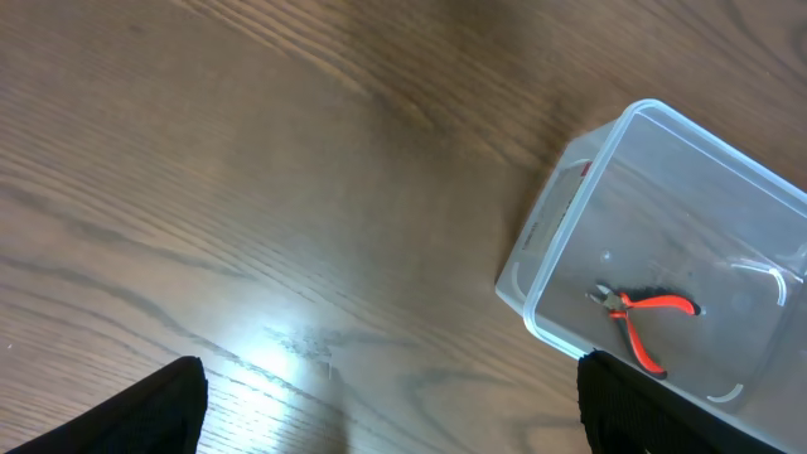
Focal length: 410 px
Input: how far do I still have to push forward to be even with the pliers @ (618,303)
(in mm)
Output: 245
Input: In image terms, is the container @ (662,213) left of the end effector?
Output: no
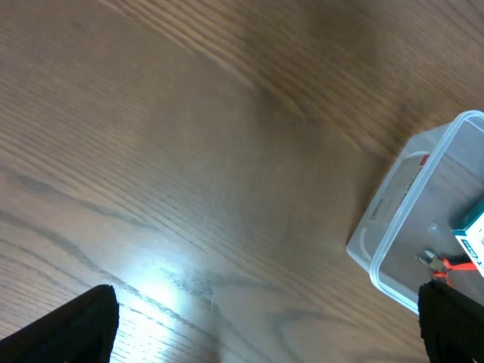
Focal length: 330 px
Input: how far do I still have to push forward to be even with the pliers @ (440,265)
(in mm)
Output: 238
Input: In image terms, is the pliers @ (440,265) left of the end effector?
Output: no
